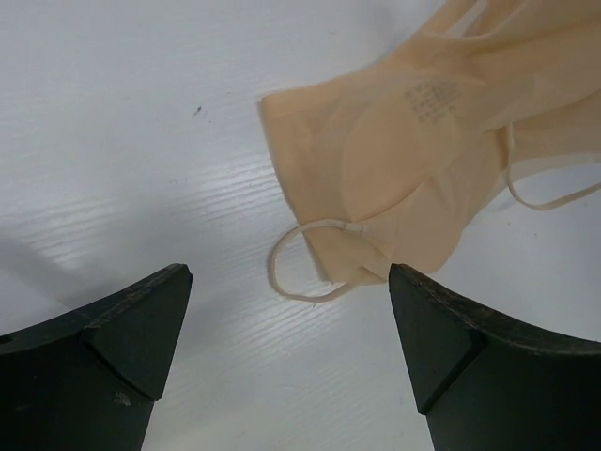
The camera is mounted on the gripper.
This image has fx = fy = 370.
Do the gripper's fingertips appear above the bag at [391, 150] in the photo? No.
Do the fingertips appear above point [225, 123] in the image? No.
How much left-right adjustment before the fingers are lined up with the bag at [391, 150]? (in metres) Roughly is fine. Probably 0.07 m to the right.
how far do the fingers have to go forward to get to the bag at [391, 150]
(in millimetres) Looks like 130 mm.
